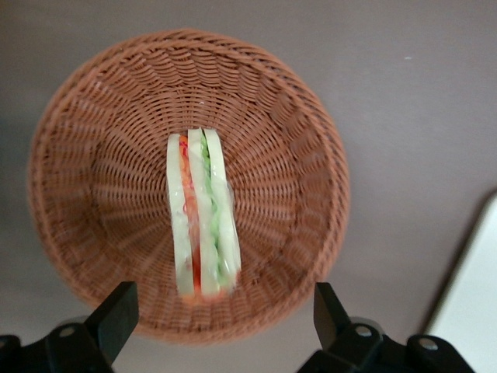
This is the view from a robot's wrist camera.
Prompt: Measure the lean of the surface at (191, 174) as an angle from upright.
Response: 53 deg.

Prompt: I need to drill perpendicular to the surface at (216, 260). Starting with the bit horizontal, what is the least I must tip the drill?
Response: 52 deg.

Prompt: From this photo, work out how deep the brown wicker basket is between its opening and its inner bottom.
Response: 4.5 cm.

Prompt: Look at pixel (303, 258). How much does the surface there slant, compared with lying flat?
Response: 60 deg.

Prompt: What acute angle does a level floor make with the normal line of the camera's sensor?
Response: 80 deg.

